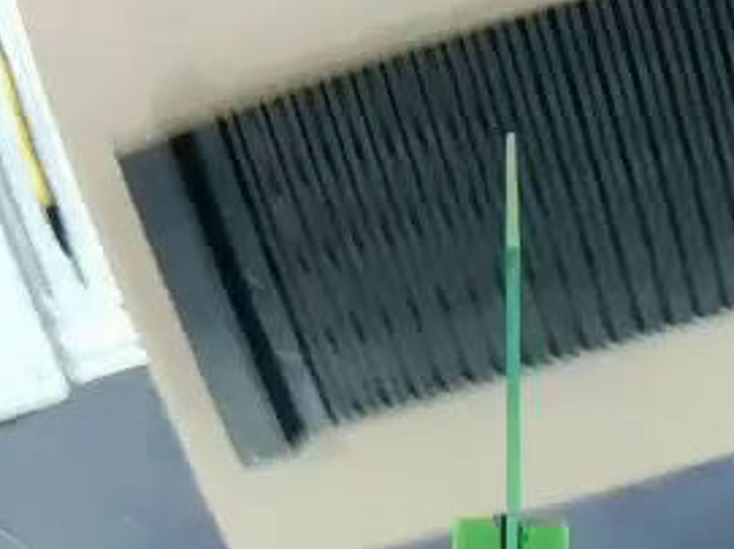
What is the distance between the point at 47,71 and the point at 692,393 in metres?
0.403

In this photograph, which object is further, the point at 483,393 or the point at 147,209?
the point at 483,393

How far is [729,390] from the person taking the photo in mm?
516

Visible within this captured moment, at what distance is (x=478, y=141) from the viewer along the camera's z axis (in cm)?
47.8

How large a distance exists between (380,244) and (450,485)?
0.498 ft

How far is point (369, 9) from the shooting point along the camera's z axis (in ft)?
1.601

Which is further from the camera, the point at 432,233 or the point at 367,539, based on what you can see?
the point at 367,539

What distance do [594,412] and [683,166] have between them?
14.8 cm

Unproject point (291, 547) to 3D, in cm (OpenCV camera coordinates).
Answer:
(-4.8, 16.6, 57.5)

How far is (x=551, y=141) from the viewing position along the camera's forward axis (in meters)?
0.475

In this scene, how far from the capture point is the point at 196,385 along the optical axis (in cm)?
54.9

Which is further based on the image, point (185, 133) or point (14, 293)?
point (14, 293)

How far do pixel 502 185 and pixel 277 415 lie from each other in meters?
0.167

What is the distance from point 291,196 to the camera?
496mm

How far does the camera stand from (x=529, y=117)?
0.474m

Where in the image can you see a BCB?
(510,290)

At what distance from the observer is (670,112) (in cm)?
46.4

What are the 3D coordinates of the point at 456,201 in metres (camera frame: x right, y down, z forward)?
(0.045, -0.037, 0.488)
